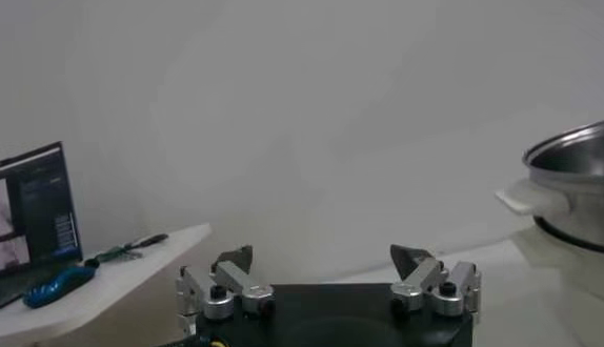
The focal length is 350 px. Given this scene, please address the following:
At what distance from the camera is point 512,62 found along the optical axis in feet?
2.086

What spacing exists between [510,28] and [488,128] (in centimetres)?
18.5

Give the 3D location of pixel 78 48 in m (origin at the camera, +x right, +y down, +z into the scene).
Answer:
(-0.529, -0.295, 0.811)

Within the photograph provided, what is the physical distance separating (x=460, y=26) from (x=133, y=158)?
765 mm

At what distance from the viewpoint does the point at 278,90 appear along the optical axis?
2.400ft

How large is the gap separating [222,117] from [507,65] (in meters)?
0.581

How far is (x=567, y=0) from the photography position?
23.67 inches

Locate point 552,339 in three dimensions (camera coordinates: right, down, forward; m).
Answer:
(0.304, 0.200, 0.413)

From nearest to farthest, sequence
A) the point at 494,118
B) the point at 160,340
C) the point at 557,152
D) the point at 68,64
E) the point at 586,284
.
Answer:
the point at 586,284 < the point at 557,152 < the point at 494,118 < the point at 68,64 < the point at 160,340

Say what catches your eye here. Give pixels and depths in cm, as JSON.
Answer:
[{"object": "laptop", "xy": [17, 227], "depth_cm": 72.4}]

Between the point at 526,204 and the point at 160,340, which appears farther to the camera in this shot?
the point at 160,340

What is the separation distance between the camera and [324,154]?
0.735 m

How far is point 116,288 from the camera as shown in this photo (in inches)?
18.01

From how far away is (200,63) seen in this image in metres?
0.756

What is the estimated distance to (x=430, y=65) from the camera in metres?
0.665

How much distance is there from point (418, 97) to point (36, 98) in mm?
910

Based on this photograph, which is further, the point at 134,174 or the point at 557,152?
the point at 134,174

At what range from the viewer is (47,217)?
2.318 feet
